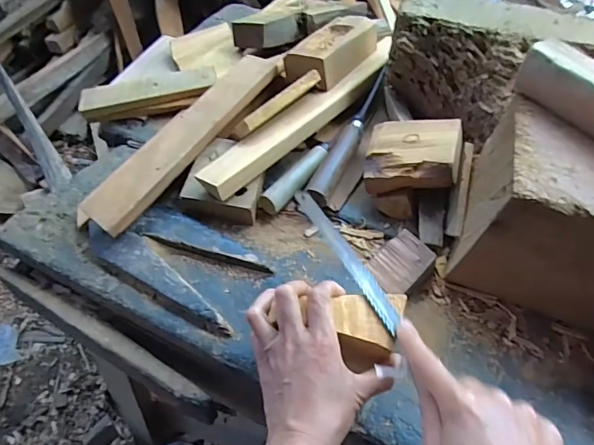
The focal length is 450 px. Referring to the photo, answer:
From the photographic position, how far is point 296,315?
36.6 centimetres

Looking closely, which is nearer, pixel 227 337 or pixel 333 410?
pixel 333 410

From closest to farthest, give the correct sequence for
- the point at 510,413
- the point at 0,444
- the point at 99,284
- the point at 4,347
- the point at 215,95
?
the point at 510,413 → the point at 99,284 → the point at 215,95 → the point at 0,444 → the point at 4,347

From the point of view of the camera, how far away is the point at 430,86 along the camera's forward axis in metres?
0.566

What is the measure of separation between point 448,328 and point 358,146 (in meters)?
0.259

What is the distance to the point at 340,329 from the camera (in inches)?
14.73

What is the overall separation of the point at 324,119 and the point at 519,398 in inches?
15.38

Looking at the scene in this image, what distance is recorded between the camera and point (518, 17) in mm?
527

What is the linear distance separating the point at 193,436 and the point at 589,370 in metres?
0.811

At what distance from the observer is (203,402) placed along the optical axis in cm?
46.3

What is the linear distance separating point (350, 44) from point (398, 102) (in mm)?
108

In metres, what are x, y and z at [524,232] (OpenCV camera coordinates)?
(0.200, 0.009, 0.390)

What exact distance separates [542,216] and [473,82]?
237 mm

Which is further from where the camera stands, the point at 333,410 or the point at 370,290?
the point at 370,290

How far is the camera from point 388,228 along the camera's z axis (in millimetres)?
538

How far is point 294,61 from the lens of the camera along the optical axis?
2.040 feet

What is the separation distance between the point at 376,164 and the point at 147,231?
28.4 centimetres

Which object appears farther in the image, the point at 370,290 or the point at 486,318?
the point at 486,318

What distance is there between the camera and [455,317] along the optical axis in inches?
18.66

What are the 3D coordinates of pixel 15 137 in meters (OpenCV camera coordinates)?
(-0.836, -0.253, 1.340)

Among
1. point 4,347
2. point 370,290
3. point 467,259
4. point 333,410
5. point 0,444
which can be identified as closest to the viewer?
point 333,410

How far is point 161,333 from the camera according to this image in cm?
48.1

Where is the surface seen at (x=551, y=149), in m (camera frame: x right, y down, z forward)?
(0.225, -0.065, 0.391)
